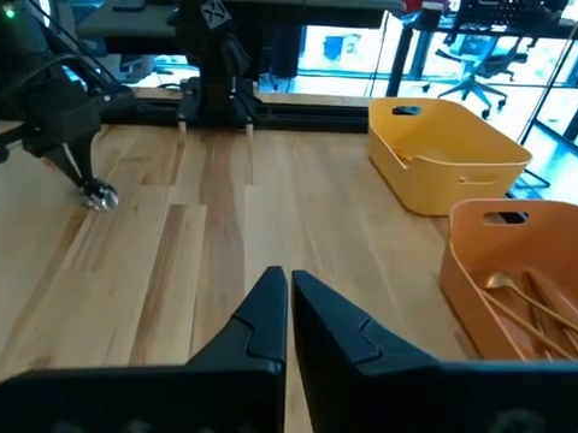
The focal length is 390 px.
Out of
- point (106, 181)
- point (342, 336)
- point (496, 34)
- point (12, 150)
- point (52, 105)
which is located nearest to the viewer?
point (342, 336)

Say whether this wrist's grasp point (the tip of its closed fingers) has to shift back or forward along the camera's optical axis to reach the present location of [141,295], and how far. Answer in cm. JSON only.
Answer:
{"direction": "forward", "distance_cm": 22.8}

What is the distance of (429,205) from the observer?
1.542 feet

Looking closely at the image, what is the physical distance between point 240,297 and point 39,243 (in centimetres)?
21.5

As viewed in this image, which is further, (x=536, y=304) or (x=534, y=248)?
(x=534, y=248)

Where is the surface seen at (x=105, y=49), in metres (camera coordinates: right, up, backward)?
(-0.446, 0.405, -0.908)

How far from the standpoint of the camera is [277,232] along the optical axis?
0.430 metres

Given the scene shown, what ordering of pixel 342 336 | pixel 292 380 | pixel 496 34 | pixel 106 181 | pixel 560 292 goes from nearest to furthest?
pixel 342 336, pixel 292 380, pixel 560 292, pixel 106 181, pixel 496 34

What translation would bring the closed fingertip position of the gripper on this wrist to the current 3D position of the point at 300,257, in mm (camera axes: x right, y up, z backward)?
(9, -24, -291)

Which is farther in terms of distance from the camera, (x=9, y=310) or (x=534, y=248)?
(x=534, y=248)

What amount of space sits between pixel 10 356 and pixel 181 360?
128mm

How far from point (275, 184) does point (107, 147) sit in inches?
10.06

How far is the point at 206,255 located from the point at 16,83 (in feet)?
0.789

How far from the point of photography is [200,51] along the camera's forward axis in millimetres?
553

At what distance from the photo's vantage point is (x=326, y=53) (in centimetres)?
343.4

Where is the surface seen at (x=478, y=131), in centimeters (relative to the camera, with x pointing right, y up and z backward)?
(25.5, 11.5, -54.4)

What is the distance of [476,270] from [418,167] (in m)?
0.125

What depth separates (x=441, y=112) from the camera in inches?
23.35

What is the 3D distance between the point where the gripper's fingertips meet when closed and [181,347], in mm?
227

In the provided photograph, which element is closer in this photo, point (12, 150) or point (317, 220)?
point (317, 220)

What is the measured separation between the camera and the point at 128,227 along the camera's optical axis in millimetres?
410

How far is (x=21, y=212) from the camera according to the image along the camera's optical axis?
1.343 ft

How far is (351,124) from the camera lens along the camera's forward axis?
2.189ft

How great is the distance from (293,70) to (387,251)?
3.267 metres

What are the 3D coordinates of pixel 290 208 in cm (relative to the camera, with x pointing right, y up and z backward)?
(0.1, 0.9, -47.1)

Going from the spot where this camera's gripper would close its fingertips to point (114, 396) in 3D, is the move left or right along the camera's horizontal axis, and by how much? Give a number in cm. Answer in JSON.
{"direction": "left", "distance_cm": 1.7}

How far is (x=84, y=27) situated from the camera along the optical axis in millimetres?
861
